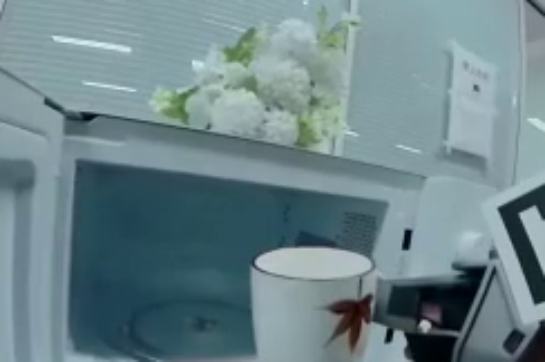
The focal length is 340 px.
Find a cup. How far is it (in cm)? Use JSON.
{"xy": [311, 293], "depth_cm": 16.8}
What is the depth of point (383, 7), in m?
1.107
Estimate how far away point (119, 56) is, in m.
0.837
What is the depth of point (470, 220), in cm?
31.9
